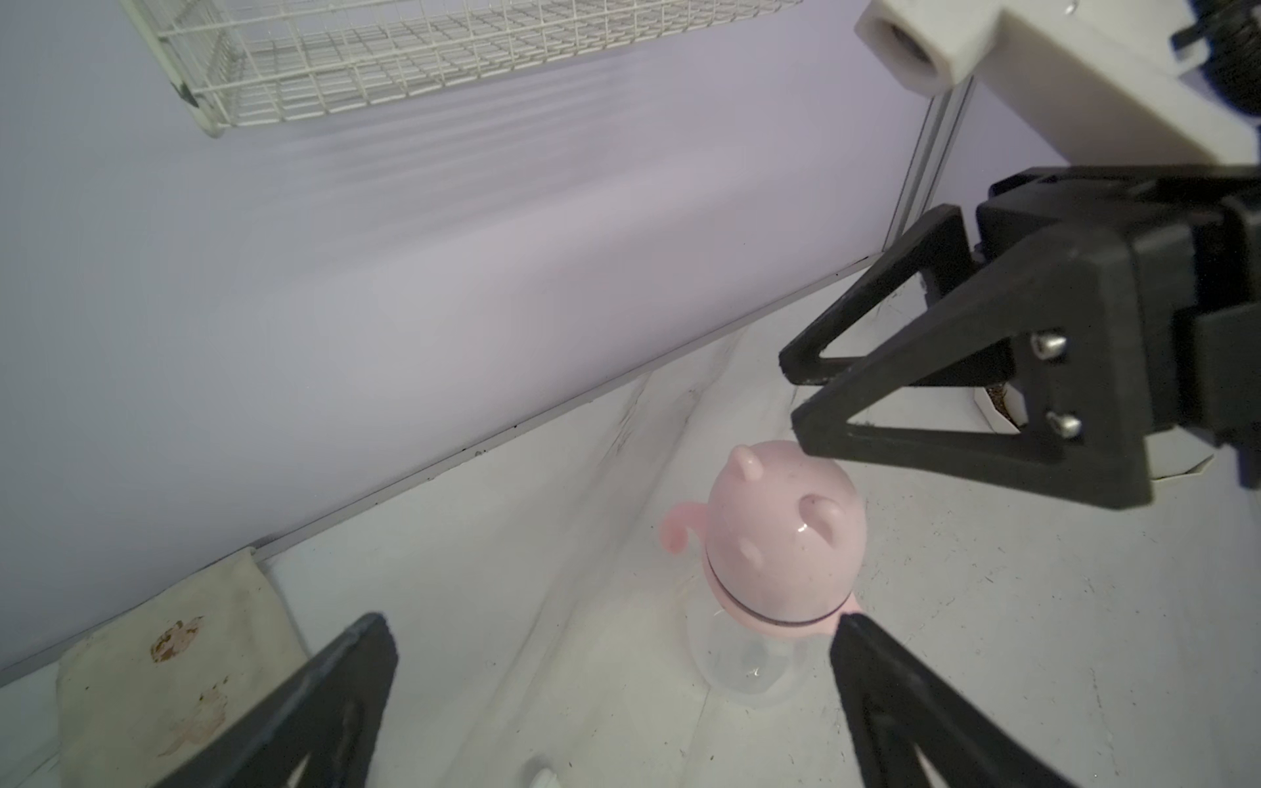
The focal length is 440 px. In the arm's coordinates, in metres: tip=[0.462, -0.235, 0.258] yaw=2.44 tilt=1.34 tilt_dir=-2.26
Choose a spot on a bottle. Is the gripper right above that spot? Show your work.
Bottle: pixel (783, 538)
Going straight down, the gripper lands: below the image
Gap right in the image ~ 0.060 m
Gap up in the image ~ 0.057 m
Image right, in the arm's axes = (cos(yaw), sin(yaw)) = (cos(2.44), sin(2.44)) = (-0.764, 0.645)
Image up, in the arm's axes = (-sin(yaw), cos(yaw)) = (-0.645, -0.764)
Move = gap right * image right + gap up * image up = 0.060 * (-0.764, 0.645) + 0.057 * (-0.645, -0.764) = (-0.083, -0.005) m
New position = tip + move = (0.462, -0.235) + (-0.083, -0.005) = (0.379, -0.240) m
Distance to move = sqrt((-0.083)**2 + (-0.005)**2) = 0.083 m
Lined up (within 0.02 m)? 0.083 >= 0.02, so no
